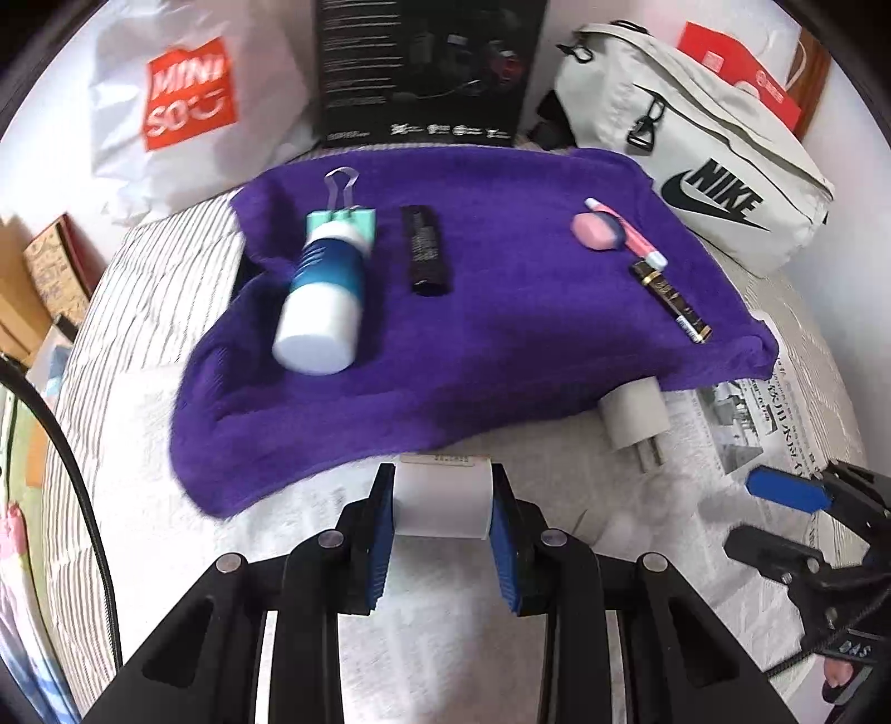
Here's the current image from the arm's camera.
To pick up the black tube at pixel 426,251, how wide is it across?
roughly 2.0 cm
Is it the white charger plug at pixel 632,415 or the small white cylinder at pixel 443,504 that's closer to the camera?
the small white cylinder
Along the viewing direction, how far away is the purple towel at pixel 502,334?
roughly 17.6 cm
